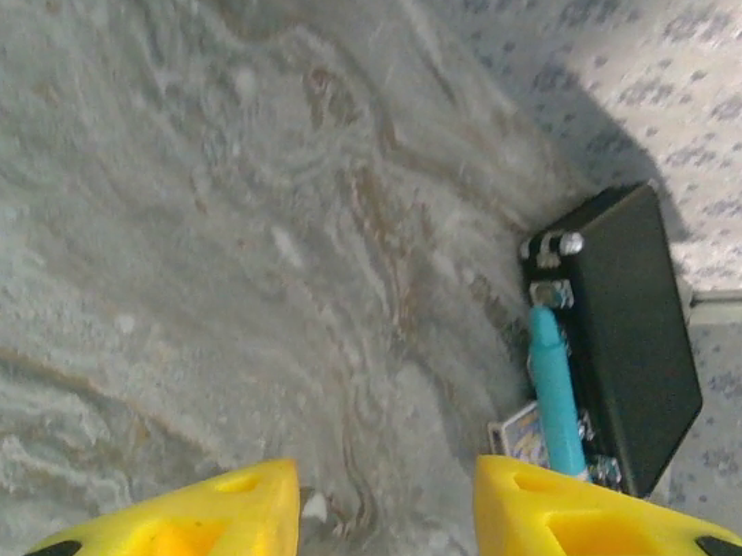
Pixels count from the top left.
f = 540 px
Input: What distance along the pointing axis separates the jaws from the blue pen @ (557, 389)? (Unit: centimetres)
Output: About 34.0 centimeters.
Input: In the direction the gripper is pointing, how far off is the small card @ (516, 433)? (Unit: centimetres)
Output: About 31.6 centimeters.
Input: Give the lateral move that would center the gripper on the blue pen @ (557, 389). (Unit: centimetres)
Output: Right 16.3 centimeters.
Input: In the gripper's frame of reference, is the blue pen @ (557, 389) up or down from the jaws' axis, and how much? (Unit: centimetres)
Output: Down 23.1 centimeters.
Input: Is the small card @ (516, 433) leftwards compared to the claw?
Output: No.
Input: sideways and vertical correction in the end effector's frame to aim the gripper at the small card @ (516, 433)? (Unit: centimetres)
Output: Right 12.3 centimeters; down 26.2 centimeters.
